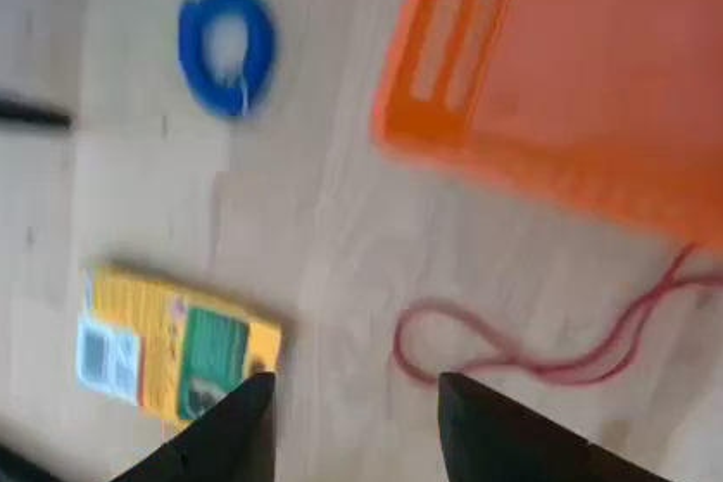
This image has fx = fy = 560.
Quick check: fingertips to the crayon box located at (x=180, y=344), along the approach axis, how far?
Roughly 16 cm ahead of the tips.
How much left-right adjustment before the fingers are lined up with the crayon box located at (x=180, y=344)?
7 cm to the left to line up with the crayon box located at (x=180, y=344).
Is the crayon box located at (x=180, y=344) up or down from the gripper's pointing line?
To aim directly at the crayon box located at (x=180, y=344), the end effector must shift, in its own frame, down.
